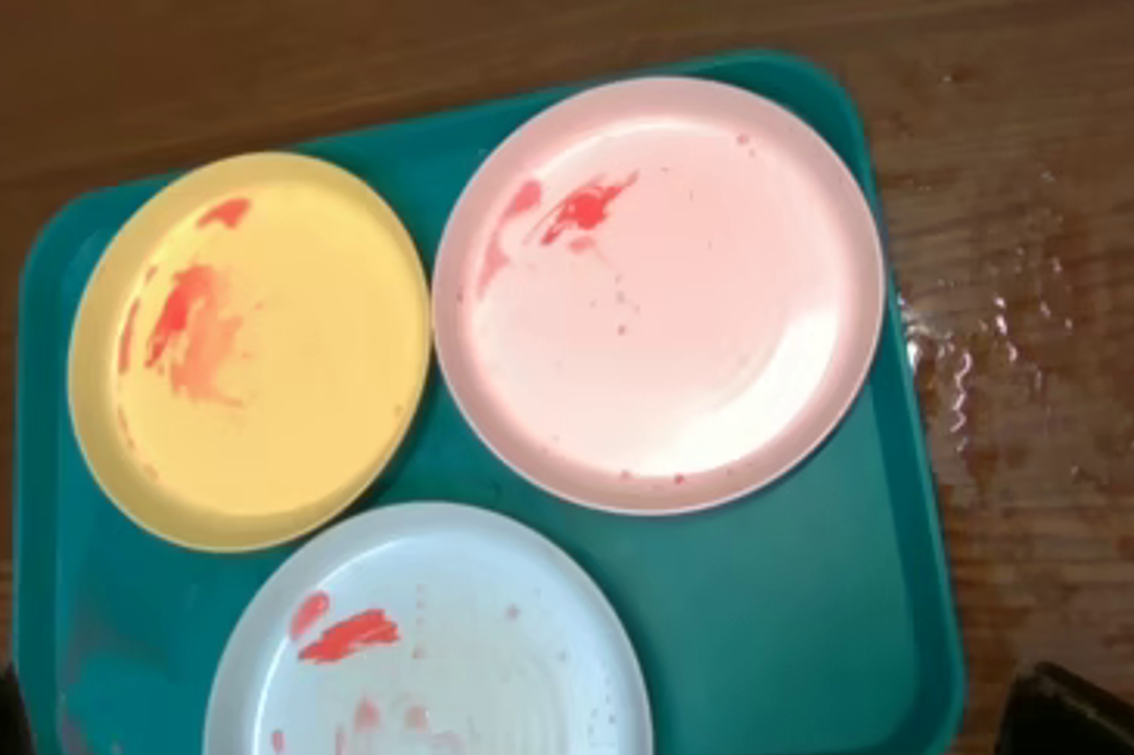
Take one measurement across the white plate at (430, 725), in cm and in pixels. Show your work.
Actual size ≈ 18.4 cm
Edges: (209, 705), (647, 705)
Size in the image = 647 - 209 = 438 px
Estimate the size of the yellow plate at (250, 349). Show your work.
Actual size ≈ 18.6 cm
Edges: (248, 156), (248, 548)
Size in the image = 548 - 156 = 392 px
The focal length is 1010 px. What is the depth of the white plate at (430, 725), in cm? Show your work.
Depth = focal length * actual size / size in the image = 1010 * 18.4 / 438 = 42.4 cm
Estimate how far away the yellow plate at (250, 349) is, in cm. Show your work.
Depth = focal length * actual size / size in the image = 1010 * 18.6 / 392 = 47.9 cm
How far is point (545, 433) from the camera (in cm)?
42.9
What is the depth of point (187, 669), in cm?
45.8
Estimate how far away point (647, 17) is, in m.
0.466
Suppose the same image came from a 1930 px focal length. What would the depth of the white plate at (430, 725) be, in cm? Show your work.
Depth = focal length * actual size / size in the image = 1930 * 18.4 / 438 = 81.1 cm
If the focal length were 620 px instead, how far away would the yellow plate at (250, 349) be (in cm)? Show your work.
Depth = focal length * actual size / size in the image = 620 * 18.6 / 392 = 29.4 cm
